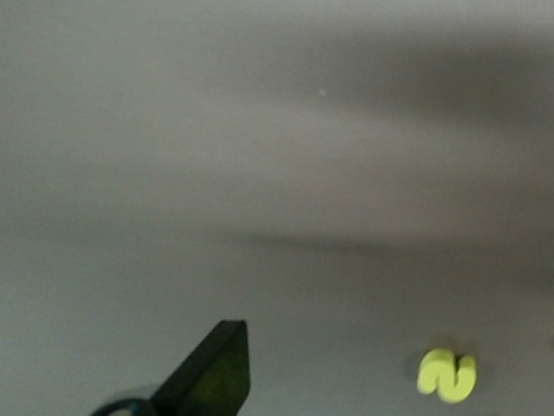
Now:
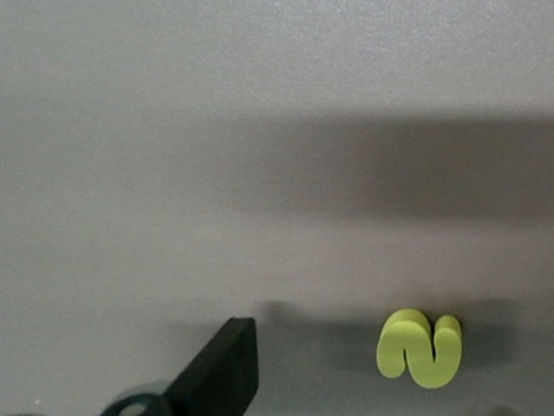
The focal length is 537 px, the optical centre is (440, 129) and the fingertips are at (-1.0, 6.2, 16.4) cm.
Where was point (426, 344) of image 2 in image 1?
[451, 375]
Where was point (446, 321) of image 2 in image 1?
[467, 360]
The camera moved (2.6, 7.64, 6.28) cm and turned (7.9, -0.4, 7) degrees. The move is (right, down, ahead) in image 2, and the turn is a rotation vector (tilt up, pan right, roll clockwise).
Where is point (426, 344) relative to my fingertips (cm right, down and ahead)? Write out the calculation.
Same point in image 1: (451, 375)
Lens distortion: small
With the camera's turn undone = (451, 375) rotated by (-7.9, 0.4, -7) degrees = (493, 467)
Disparity in y = 467 - 344 = 123 px
Pixels from centre = 467 - 129 = 338 px
Depth = (focal length · move down - pixels from centre · move ahead) / disparity = (537 · 7.64 - 338 · 6.28) / 123 = (4102.68 - 2122.64) / 123 = 1980.04 / 123 = 16.1 cm
Right of the camera = (x - centre x) · depth / focal length = (426 - 440) · 16.1 / 537 = -0.4 cm
Down from the camera = (y - centre y) · depth / focal length = (344 - 129) · 16.1 / 537 = 6.4 cm
Offset = (right, down, depth) - fingertips = (-0.4, 6.4, 16.1) - (-1.0, 6.2, 16.4) = (0.6, 0.2, -0.3) cm
If I closed now, would that point be between the fingertips? yes
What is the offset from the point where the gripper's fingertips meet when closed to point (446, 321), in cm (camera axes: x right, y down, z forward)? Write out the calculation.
Same point in image 1: (467, 360)
Lens distortion: small
With the camera's turn undone = (467, 360) rotated by (-7.9, 0.4, -7) degrees = (508, 448)
Disparity in y = 448 - 321 = 127 px
Pixels from centre = 448 - 129 = 319 px
Depth = (focal length · move down - pixels from centre · move ahead) / disparity = (537 · 7.64 - 319 · 6.28) / 127 = (4102.68 - 2003.32) / 127 = 2099.36 / 127 = 16.5 cm
Right of the camera = (x - centre x) · depth / focal length = (446 - 440) · 16.5 / 537 = 0.2 cm
Down from the camera = (y - centre y) · depth / focal length = (321 - 129) · 16.5 / 537 = 5.9 cm
Offset = (right, down, depth) - fingertips = (0.2, 5.9, 16.5) - (-1.0, 6.2, 16.4) = (1.2, -0.3, 0.1) cm
If I closed now, would that point be between the fingertips? yes
